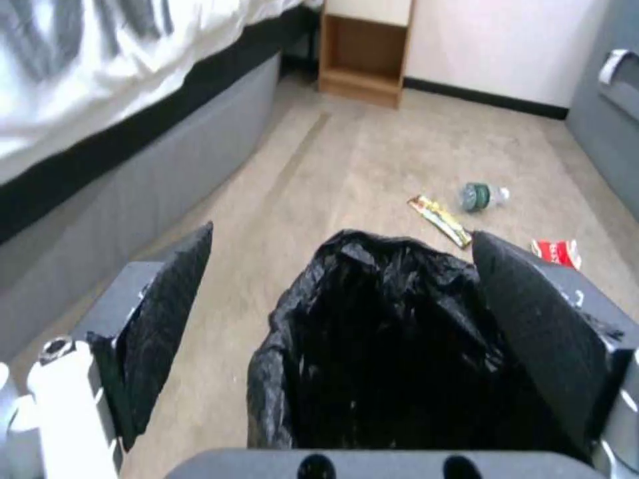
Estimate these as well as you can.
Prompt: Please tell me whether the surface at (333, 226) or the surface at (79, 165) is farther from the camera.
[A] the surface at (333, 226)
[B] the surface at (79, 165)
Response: A

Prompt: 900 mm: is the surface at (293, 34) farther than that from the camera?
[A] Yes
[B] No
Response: A

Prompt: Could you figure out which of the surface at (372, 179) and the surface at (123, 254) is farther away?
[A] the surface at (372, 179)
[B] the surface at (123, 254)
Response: A

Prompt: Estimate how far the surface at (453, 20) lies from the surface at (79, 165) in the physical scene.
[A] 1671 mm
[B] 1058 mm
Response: A

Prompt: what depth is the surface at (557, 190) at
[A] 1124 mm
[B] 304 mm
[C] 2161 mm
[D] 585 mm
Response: A

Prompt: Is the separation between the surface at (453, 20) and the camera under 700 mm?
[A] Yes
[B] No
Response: B

